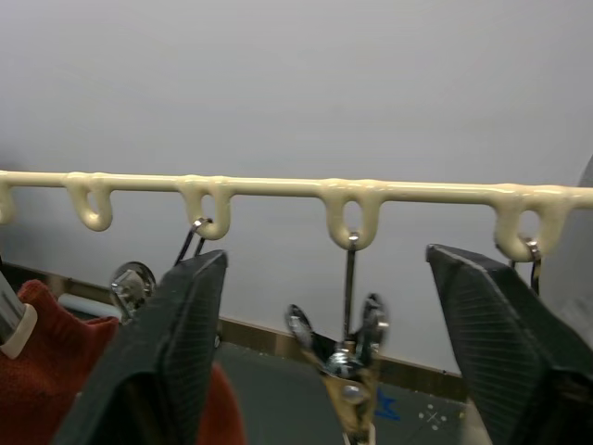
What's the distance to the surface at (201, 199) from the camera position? ~14.6 cm.
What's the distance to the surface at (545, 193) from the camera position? ~11.7 cm.
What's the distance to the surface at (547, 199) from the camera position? ~11.5 cm.
